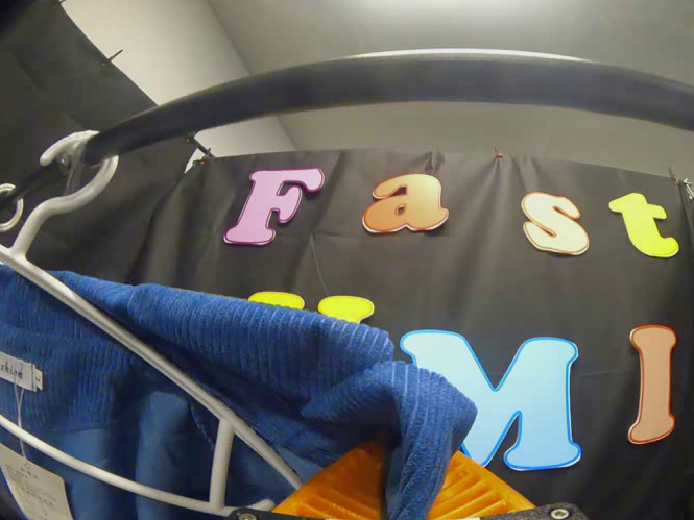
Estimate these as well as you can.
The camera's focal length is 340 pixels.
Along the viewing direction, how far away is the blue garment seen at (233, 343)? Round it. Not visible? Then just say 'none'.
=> 12 cm
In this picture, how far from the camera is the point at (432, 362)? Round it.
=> 57 cm
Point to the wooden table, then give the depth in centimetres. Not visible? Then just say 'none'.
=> none
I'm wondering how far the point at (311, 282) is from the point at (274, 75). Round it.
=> 68 cm
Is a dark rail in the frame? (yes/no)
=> yes
